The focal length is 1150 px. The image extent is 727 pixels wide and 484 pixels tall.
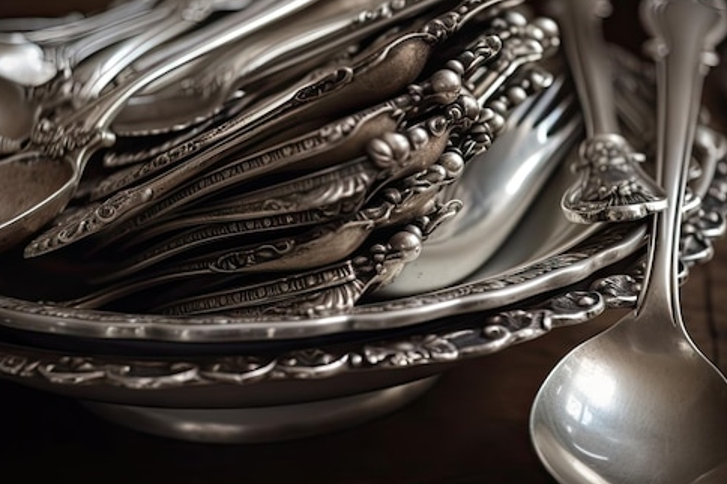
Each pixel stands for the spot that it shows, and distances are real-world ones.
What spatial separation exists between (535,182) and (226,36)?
156 mm

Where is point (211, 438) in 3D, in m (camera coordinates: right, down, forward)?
(-0.05, 0.06, 0.37)

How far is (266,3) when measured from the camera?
1.72 feet

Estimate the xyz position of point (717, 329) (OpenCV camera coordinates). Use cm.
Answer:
(13, 3, 43)

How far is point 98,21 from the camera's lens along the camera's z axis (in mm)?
558

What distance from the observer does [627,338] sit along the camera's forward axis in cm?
35

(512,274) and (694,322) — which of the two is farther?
(694,322)

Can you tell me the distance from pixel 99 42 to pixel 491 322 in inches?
11.3

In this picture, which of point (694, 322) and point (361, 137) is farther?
point (694, 322)

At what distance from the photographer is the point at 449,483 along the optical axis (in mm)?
348

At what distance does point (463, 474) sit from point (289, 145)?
0.11m

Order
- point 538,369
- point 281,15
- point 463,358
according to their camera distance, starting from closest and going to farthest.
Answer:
1. point 463,358
2. point 538,369
3. point 281,15

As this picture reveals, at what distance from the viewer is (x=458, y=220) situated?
0.40m

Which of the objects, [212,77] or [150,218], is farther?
[212,77]

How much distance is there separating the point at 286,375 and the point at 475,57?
0.40 ft

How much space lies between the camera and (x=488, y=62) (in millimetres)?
378

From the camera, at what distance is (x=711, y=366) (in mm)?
339

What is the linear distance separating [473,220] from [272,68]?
4.1 inches

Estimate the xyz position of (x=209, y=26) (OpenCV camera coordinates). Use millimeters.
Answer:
(-70, -99, 527)

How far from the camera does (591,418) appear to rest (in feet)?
1.10

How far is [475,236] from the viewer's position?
15.5 inches

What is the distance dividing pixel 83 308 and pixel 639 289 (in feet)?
0.54

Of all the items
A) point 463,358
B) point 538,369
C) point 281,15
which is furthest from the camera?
point 281,15
